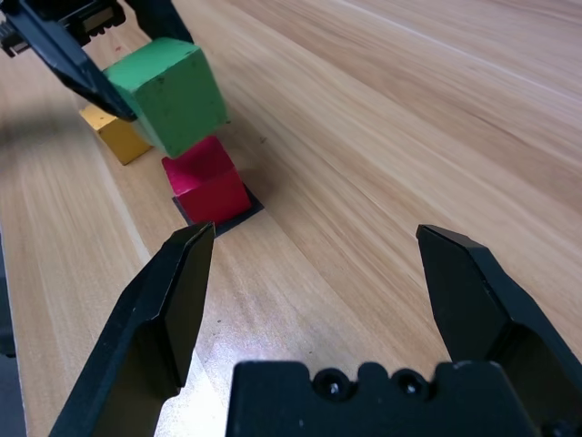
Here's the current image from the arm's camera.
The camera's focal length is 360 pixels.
Q1. Ranking the objects by how close they appear to the image's bottom edge, closest first, does the green block at (166, 82) rank above the red block at (203, 177)?
A1. no

Q2. Which side should I shove the green block at (166, 82) from, right or left, so it slides out of the frame across the more distant side edge?
A2. left

Q3. If you slide a card upward over the picture from the bottom, which of the green block at (166, 82) or the red block at (203, 177) disappears later?
A3. the green block

